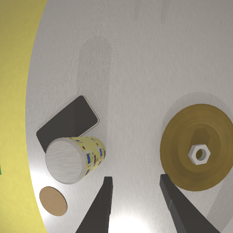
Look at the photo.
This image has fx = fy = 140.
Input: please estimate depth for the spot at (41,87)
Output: around 336 millimetres
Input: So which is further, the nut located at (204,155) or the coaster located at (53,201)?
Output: the coaster
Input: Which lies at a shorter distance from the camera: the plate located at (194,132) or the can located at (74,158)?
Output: the can
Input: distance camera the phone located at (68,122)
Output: around 302 millimetres
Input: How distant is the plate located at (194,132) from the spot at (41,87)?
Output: around 385 millimetres
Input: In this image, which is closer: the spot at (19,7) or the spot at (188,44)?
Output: the spot at (188,44)
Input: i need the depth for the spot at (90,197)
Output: around 284 millimetres
